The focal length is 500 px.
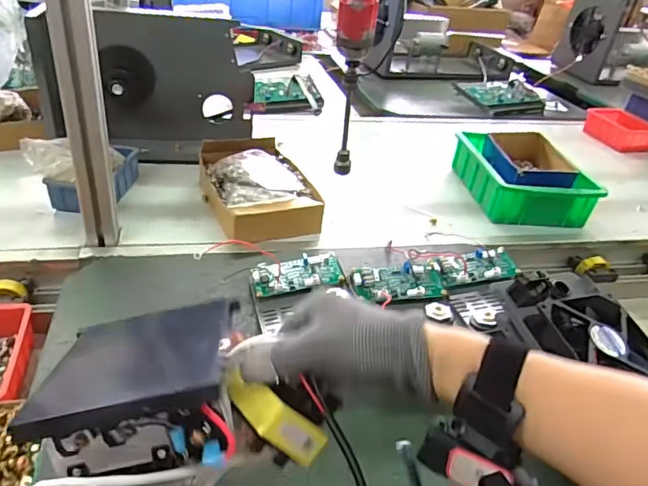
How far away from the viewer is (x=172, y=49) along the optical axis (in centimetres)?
84.0

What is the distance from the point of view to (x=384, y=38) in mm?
1383

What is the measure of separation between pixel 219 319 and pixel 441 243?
0.43 metres

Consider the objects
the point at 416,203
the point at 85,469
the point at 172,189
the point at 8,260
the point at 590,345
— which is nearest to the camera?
the point at 85,469

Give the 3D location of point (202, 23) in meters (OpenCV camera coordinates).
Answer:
(-0.205, -0.371, 0.823)

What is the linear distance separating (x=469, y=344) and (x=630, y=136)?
3.553ft

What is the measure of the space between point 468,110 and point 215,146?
2.446 feet

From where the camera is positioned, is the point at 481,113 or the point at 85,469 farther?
the point at 481,113

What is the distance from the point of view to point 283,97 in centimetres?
116.7

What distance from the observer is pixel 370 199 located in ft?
2.97

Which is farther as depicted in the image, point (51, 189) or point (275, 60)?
point (275, 60)

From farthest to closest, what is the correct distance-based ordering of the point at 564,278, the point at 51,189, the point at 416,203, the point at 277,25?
the point at 277,25
the point at 416,203
the point at 51,189
the point at 564,278

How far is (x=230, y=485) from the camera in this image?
40.2 centimetres

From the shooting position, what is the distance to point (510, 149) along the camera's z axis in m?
0.97

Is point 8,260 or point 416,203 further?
point 416,203

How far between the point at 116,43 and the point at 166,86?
0.346 ft

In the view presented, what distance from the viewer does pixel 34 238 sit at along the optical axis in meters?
0.67

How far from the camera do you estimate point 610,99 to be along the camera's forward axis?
156.9cm

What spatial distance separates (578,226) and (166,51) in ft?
2.45

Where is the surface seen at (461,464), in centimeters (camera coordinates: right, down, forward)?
(8.6, 13.9, 31.9)

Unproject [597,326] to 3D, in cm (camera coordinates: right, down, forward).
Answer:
(23.6, 7.3, 45.1)

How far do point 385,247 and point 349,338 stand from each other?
0.40 meters

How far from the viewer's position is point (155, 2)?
118.6 centimetres
